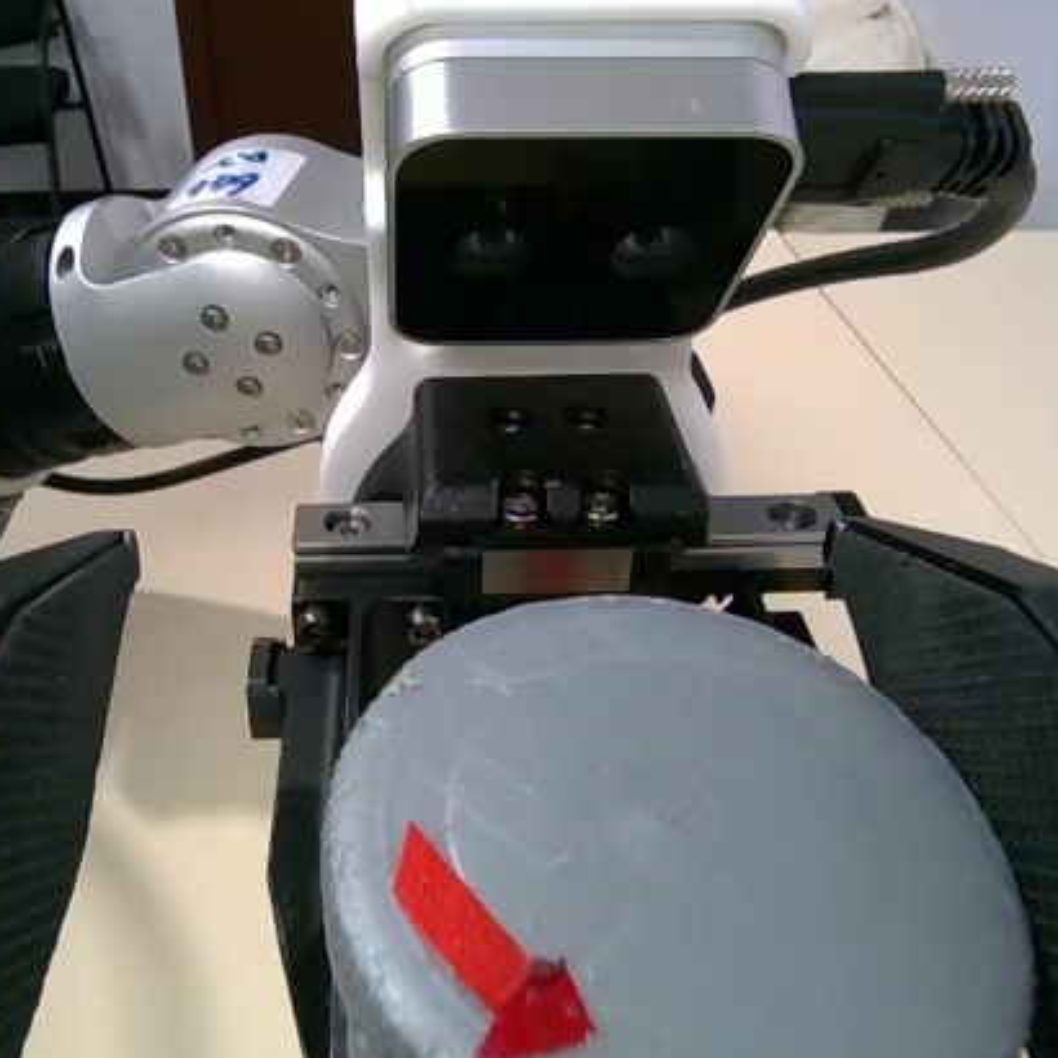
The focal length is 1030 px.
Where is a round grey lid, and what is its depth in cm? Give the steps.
Pixel: (695, 816)
Edge pixels: (326, 843), (994, 843)
Span in the image = 994 - 326 = 668 px
True span: about 4.7 cm
Distance from the camera = focal length * true span / span in the image = 1030 * 4.7 / 668 = 7.2 cm
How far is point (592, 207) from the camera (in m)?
0.111
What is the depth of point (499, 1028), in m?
0.063
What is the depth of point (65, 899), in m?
0.080
